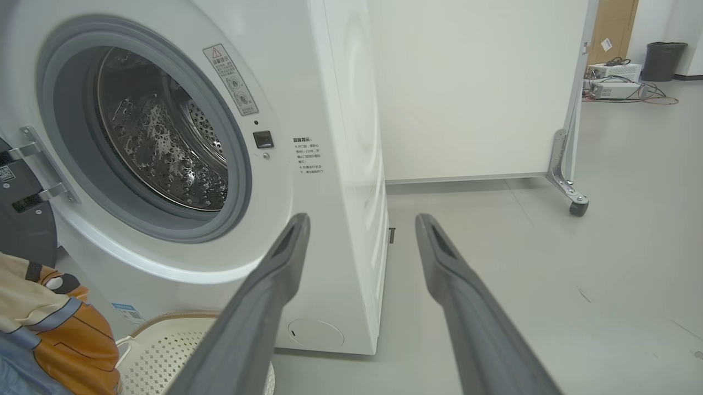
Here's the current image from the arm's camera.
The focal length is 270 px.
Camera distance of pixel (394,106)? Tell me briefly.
Pixel (394,106) lies at roughly 99.4 cm from the camera.
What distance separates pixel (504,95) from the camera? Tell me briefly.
The range from the camera to pixel (504,95) is 91.6 cm.
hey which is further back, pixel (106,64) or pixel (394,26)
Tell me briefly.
Looking at pixel (106,64) and pixel (394,26), the one further back is pixel (394,26).
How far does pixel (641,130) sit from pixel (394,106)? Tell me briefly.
Measured point to point, pixel (394,106) and pixel (641,130) are 152.7 cm apart.
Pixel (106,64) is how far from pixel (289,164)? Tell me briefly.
Between pixel (289,164) and pixel (106,64), the distance is 33.2 cm.
